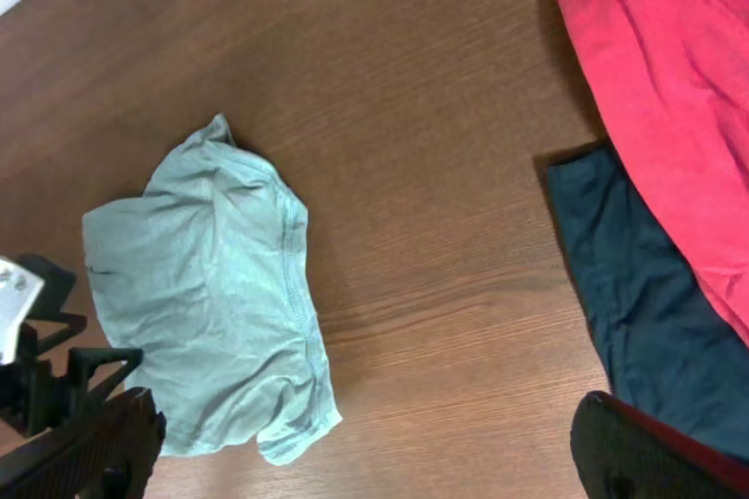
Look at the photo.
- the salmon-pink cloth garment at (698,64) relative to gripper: Right: 194 mm, up: 61 mm, forward: 213 mm.
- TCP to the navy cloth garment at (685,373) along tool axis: 167 mm.
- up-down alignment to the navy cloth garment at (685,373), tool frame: Down: 129 mm.
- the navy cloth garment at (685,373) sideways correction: Right: 213 mm.
